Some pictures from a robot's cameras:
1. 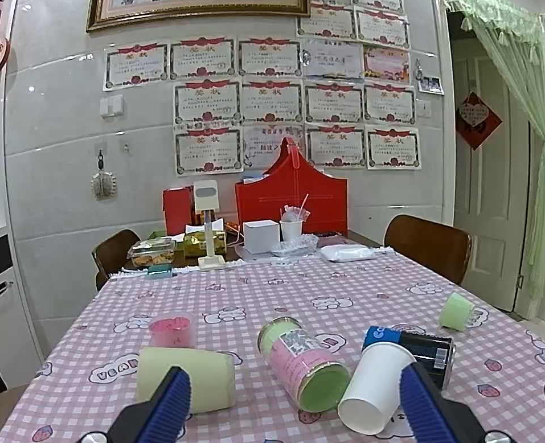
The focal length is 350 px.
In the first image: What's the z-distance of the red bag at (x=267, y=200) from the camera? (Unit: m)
around 1.28m
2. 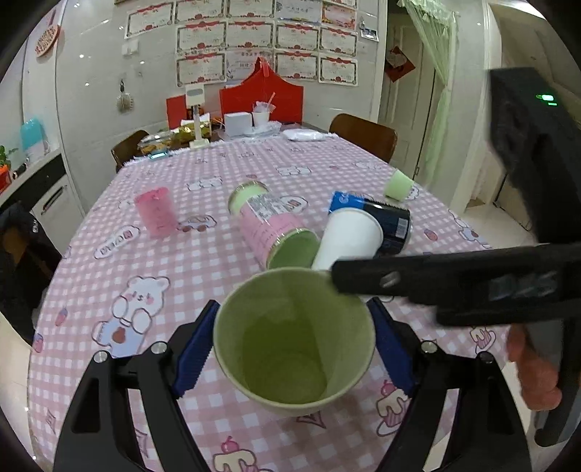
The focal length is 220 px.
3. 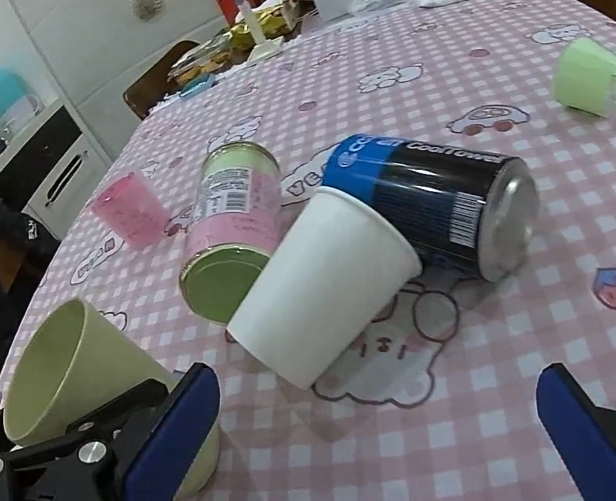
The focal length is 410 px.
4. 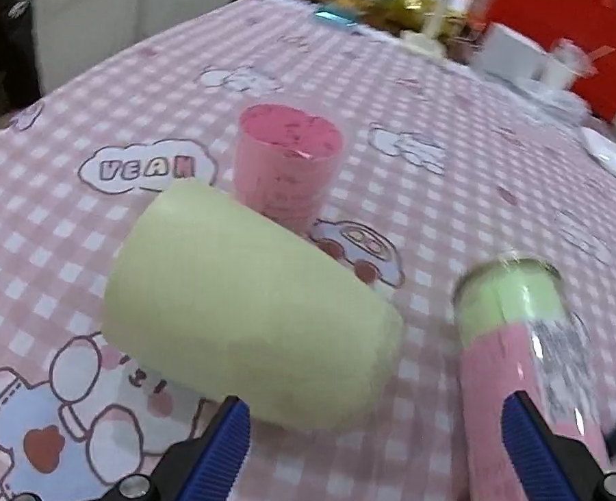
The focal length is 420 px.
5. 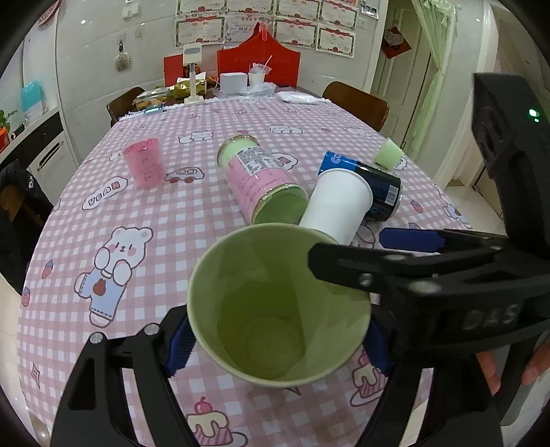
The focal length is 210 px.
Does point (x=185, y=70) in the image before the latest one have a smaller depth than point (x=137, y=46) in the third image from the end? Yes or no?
yes
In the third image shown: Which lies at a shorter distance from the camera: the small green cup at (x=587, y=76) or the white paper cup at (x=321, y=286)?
the white paper cup
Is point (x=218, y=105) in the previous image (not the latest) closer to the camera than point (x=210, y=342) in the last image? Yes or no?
no
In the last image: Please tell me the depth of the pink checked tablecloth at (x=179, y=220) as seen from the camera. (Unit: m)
around 0.25m
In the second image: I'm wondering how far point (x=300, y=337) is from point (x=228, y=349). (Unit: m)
around 0.07m
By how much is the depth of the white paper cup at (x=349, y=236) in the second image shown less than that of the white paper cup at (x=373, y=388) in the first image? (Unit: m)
0.08m
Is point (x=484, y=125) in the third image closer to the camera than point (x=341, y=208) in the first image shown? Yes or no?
yes
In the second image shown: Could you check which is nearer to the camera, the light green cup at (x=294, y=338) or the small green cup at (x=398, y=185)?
the light green cup
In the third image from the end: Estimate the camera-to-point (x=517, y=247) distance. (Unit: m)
around 0.19m
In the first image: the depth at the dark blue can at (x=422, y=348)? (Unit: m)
around 0.36m
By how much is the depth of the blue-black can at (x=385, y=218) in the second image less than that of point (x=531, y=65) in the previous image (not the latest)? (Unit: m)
0.39m
